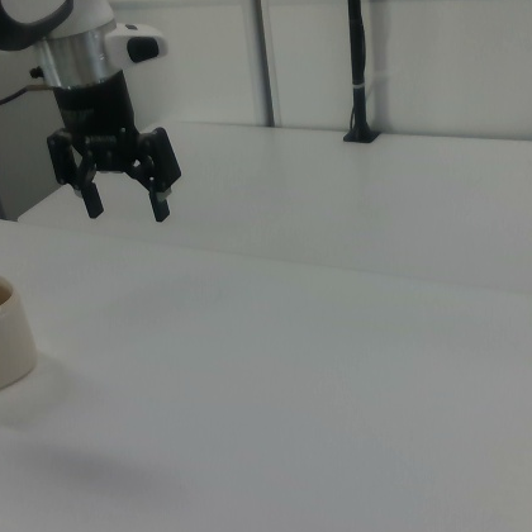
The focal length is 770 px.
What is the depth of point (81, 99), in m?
0.773
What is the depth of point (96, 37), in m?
0.745
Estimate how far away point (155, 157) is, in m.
0.808
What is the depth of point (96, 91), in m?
0.772
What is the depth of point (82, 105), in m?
0.777
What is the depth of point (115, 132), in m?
0.810
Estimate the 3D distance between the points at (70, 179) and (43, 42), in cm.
17.9
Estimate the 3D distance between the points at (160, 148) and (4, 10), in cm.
21.5
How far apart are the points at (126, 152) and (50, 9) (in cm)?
17.9
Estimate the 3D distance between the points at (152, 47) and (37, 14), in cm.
13.8
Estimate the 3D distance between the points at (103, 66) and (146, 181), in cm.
13.0
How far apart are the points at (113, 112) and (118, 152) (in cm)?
4.8
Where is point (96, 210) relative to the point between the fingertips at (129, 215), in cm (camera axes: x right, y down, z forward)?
-4.1, -0.7, 1.4
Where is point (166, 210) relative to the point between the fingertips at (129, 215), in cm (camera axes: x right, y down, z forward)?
4.6, -0.2, -3.3
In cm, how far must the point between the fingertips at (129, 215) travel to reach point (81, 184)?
6.4
